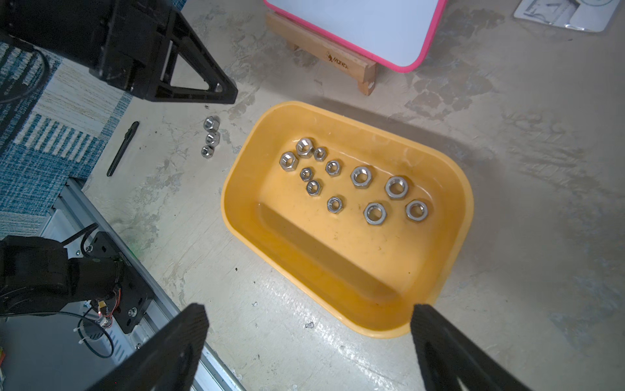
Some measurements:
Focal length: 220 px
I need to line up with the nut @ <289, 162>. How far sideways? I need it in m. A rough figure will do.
0.03 to the left

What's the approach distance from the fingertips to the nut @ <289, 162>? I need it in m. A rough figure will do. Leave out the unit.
0.25

